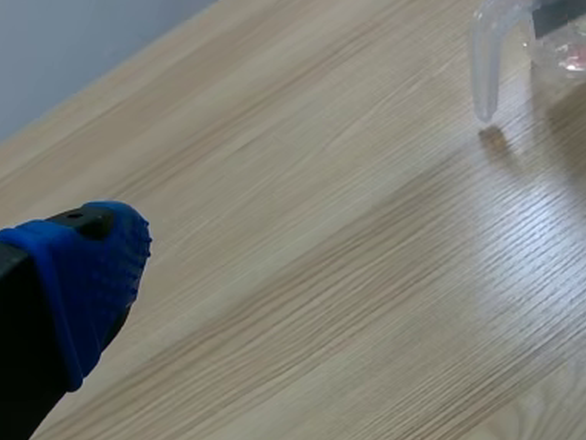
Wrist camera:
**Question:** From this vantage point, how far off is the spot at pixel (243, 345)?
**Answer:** 39.5cm.

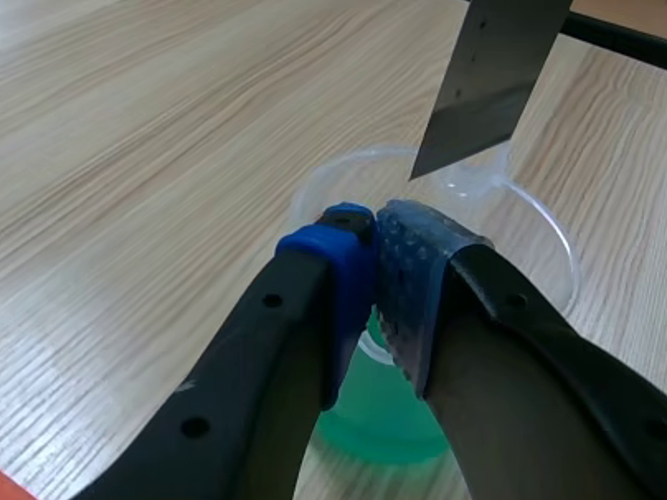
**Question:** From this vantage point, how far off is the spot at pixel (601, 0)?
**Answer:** 59.9cm.

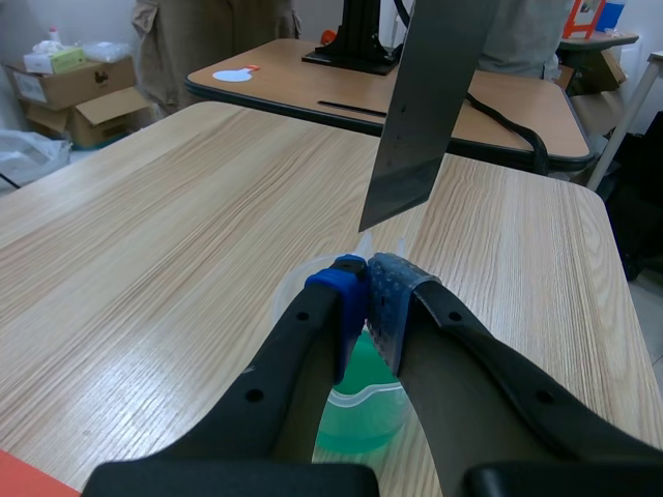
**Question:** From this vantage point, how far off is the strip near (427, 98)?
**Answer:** 19.3cm.

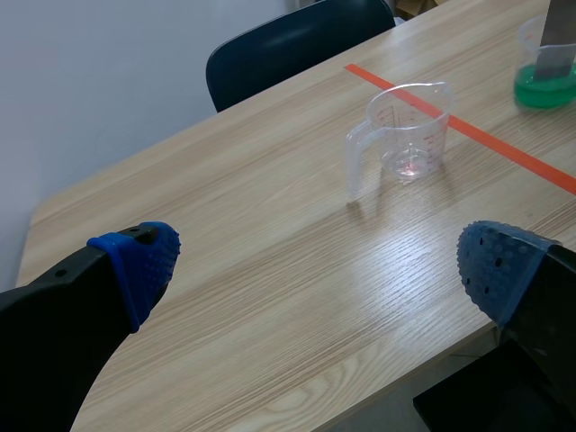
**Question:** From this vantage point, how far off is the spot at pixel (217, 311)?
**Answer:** 37.9cm.

